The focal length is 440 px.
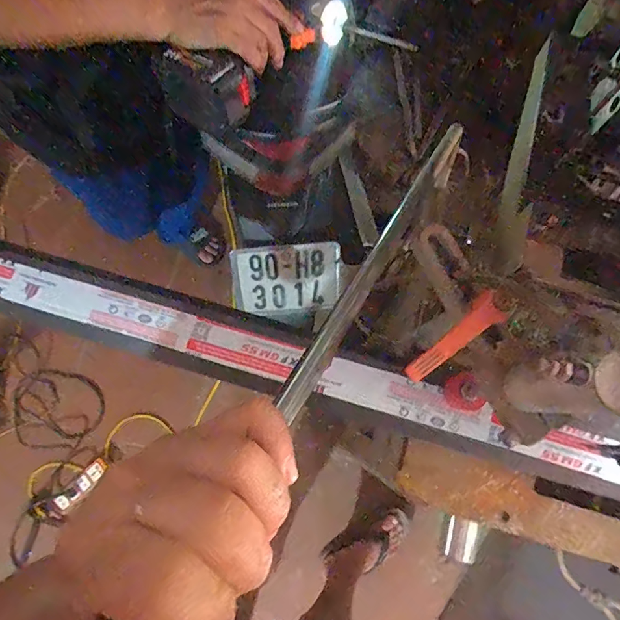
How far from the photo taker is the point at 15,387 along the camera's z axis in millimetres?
1322

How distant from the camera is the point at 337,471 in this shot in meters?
1.334

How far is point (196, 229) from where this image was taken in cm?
130.1

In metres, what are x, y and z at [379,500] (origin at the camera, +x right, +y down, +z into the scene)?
(0.202, 0.555, 1.279)

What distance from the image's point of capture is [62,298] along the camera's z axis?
510 mm

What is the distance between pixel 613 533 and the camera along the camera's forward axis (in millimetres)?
514

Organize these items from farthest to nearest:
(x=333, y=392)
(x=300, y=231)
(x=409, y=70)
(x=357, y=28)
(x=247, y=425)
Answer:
(x=300, y=231) > (x=409, y=70) > (x=357, y=28) > (x=333, y=392) > (x=247, y=425)

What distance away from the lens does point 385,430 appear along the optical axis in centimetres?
52.5

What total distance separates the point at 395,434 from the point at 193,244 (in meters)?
1.003

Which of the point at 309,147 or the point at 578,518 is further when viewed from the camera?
the point at 309,147

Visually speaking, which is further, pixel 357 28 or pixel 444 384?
pixel 357 28

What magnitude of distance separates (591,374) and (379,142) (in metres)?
0.555

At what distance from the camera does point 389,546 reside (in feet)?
3.968

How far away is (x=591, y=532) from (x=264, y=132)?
2.117 feet

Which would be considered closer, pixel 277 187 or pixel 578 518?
pixel 578 518

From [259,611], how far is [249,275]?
0.947 m

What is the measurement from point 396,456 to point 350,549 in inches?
33.50

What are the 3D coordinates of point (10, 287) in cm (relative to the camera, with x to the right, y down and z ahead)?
(-34.4, -2.6, 50.3)

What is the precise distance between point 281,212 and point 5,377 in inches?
42.67

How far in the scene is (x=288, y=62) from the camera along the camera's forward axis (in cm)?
56.0

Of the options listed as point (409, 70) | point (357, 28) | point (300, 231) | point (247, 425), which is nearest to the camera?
point (247, 425)

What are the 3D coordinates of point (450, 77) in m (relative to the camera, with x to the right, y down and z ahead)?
(0.214, -0.354, 0.668)

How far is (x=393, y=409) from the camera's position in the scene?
1.609ft
